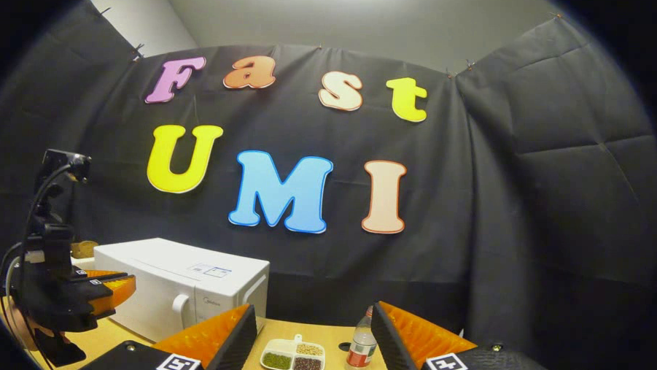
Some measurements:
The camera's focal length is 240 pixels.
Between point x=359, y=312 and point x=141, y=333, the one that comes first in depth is point x=141, y=333.
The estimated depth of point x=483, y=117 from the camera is 0.77 meters.
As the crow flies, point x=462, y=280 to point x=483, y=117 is 0.74 meters.
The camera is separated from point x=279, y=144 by 0.84 meters.
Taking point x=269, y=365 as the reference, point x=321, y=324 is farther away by 0.36 meters.
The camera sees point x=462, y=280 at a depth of 0.73 meters.
